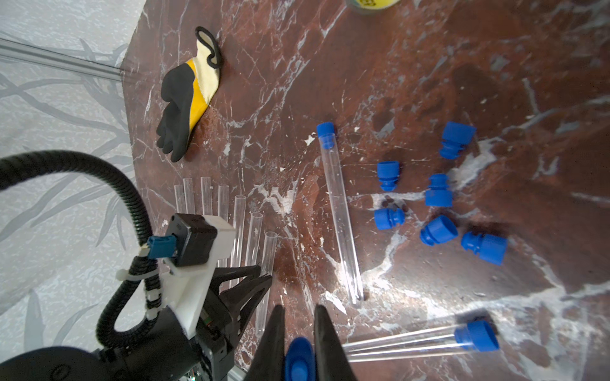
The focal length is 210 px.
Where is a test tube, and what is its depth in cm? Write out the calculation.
Pixel: (331, 162)
Endpoints: (324, 123), (357, 304)
Span in pixels = sqrt((357 - 324)^2 + (304 - 123)^2) = 184 px
Physical span ≈ 16.1 cm
Distance = focal length * physical span / span in pixels = 210 * 16.1 / 184 = 18.4 cm
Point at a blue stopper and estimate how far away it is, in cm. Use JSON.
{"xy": [439, 232], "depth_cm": 14.2}
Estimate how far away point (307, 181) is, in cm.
23.0
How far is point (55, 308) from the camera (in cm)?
57.7
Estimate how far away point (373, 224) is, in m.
0.187
